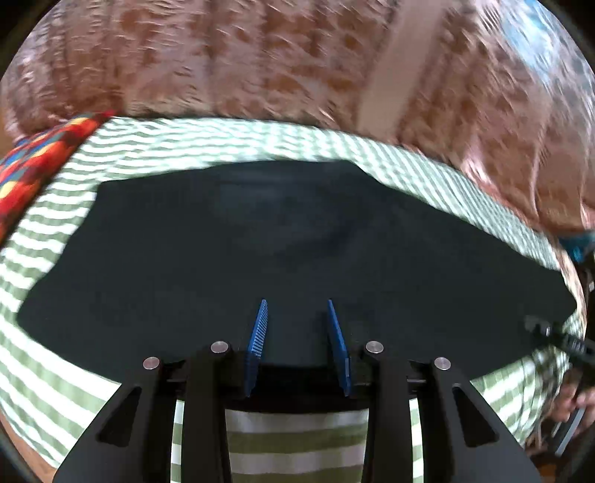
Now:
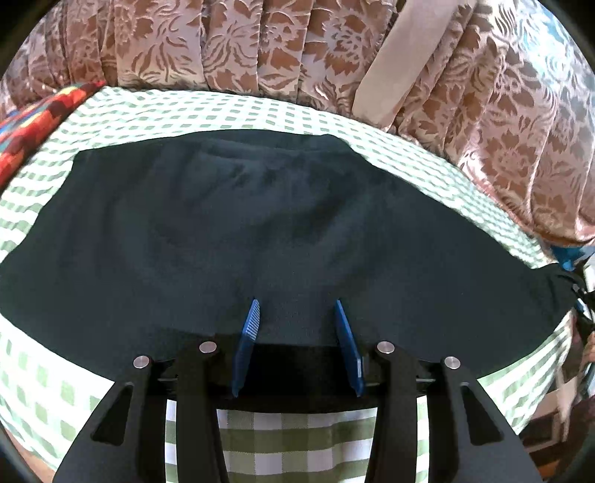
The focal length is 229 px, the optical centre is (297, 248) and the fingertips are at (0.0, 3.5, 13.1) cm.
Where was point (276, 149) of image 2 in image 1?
[289, 178]
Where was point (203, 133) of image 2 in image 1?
[221, 166]
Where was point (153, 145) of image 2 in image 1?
[173, 176]
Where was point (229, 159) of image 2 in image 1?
[245, 188]
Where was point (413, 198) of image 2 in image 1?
[420, 210]
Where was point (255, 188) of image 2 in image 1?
[269, 214]
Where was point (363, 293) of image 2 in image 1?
[367, 303]
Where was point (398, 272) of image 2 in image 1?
[402, 283]
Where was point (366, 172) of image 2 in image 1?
[375, 190]
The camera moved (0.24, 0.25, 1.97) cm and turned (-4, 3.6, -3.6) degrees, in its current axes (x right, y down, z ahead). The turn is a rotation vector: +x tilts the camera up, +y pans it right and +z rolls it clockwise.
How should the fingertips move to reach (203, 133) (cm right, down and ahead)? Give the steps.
In image 1: (221, 166)
Lens distortion: too large to triangulate
Depth ~ 18.5 cm
Right of the camera ~ -9.0 cm
Down from the camera ~ -10.9 cm
From the fingertips = (right, down, depth) - fingertips = (-9.0, -10.9, 18.5) - (0.0, 3.5, 13.1) = (-9.0, -14.4, 5.4) cm
Between the fingers? no
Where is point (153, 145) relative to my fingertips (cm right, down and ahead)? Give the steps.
In image 1: (173, 176)
Lens distortion: too large to triangulate
Depth ~ 17.2 cm
Right of the camera ~ -13.8 cm
Down from the camera ~ -9.9 cm
From the fingertips = (right, down, depth) - fingertips = (-13.8, -9.9, 17.2) - (0.0, 3.5, 13.1) = (-13.8, -13.4, 4.1) cm
Between the fingers? no
